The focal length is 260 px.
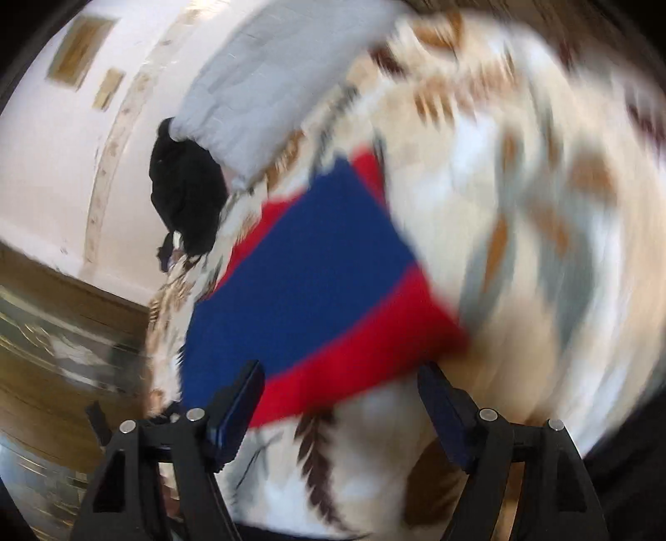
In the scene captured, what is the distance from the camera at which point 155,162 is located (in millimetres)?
632

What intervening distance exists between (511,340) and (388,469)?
107 millimetres

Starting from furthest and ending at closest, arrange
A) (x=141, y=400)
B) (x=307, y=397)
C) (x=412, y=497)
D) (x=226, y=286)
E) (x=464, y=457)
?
(x=141, y=400) → (x=226, y=286) → (x=307, y=397) → (x=412, y=497) → (x=464, y=457)

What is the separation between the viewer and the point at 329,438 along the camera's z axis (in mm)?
169

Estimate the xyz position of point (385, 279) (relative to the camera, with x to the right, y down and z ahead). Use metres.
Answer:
(0.033, -0.009, 0.172)

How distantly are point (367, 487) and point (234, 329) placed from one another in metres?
0.232

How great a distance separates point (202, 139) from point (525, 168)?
594mm

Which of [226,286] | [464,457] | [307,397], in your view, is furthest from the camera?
[226,286]

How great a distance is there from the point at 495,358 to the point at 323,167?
318mm

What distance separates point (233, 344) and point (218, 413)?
0.224 metres

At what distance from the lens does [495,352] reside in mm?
114

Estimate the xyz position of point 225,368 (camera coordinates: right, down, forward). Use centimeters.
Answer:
(-13.3, 9.0, 27.8)

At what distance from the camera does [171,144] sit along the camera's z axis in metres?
0.600

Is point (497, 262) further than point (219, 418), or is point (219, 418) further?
point (497, 262)

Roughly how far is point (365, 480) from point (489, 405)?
0.316 ft

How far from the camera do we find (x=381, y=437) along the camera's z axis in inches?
5.68

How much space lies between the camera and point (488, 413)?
0.069 m

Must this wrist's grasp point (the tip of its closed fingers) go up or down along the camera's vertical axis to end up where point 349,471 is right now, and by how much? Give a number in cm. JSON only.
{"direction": "down", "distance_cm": 8.9}

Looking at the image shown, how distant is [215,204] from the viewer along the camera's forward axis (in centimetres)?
60.0

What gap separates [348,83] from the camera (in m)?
0.317

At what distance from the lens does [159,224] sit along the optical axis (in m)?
0.928

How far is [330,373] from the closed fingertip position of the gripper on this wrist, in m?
0.049

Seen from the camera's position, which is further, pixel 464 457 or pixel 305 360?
pixel 305 360

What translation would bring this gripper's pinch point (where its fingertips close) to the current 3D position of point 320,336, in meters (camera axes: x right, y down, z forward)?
(-0.013, -0.003, 0.064)

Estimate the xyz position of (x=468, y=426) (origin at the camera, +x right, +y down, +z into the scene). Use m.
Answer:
(0.042, 0.042, 0.066)

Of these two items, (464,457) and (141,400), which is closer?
(464,457)

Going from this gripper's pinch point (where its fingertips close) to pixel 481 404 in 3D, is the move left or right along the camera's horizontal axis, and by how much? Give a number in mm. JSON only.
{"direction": "right", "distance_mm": 75}
